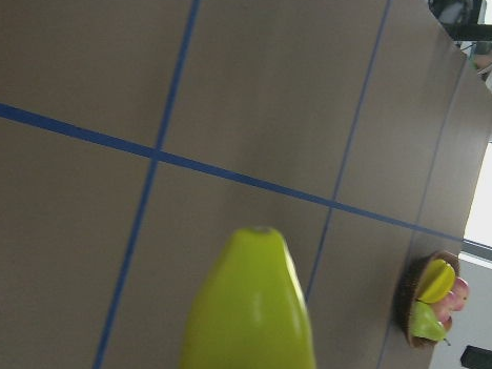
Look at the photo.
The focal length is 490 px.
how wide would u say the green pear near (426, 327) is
About 0.066 metres across.
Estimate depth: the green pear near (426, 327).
1.054 metres.
